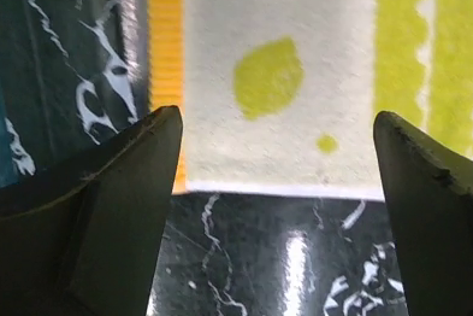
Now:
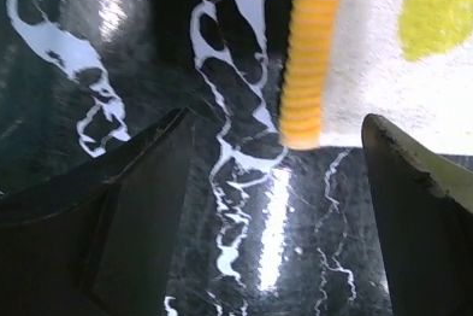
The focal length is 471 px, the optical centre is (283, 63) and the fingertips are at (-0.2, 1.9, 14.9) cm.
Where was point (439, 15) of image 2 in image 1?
[265, 84]
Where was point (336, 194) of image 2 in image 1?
[215, 233]
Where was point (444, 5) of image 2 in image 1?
[267, 77]
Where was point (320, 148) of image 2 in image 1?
[190, 193]
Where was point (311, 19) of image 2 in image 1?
[164, 89]
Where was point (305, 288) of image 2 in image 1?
out of view
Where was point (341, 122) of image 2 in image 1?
[202, 171]
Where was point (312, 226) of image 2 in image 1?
[199, 262]
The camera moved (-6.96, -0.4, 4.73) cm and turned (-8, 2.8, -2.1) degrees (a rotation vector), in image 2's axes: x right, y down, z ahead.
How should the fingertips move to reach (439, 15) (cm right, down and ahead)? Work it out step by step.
Same point in image 1: (265, 84)
Lens distortion: small
Corrected for the turn = (265, 84) rotated by (8, -2.8, 2.1) degrees = (242, 17)
Disparity in x = 242 − 439 = -197 px
Pixels from centre = 242 − 283 = -41 px
Depth = (focal length × move right − pixels from centre × move ahead) / disparity = (471 × (-6.96) − (-41) × 4.73) / (-197) = (-3278.16 − (-193.93)) / (-197) = -3084.23 / (-197) = 15.7 cm
Right of the camera = (x − centre x) × depth / focal length = (439 − 283) × 15.7 / 471 = 5.2 cm
Down from the camera = (y − centre y) × depth / focal length = (15 − 63) × 15.7 / 471 = -1.6 cm
From the fingertips = (right, down, depth) − fingertips = (5.2, -1.6, 15.7) − (-0.2, 1.9, 14.9) = (5.4, -3.5, 0.8) cm
Between the fingers? no
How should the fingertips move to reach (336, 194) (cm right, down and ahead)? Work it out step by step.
Same point in image 1: (215, 233)
Lens distortion: small
Corrected for the turn = (215, 233) rotated by (8, -2.8, 2.1) degrees = (190, 160)
Disparity in x = 190 − 336 = -146 px
Pixels from centre = 190 − 283 = -93 px
Depth = (focal length × move right − pixels from centre × move ahead) / disparity = (471 × (-6.96) − (-93) × 4.73) / (-146) = (-3278.16 − (-439.89)) / (-146) = -2838.27 / (-146) = 19.4 cm
Right of the camera = (x − centre x) × depth / focal length = (336 − 283) × 19.4 / 471 = 2.2 cm
Down from the camera = (y − centre y) × depth / focal length = (194 − 63) × 19.4 / 471 = 5.4 cm
From the fingertips = (right, down, depth) − fingertips = (2.2, 5.4, 19.4) − (-0.2, 1.9, 14.9) = (2.4, 3.5, 4.5) cm
Between the fingers? no
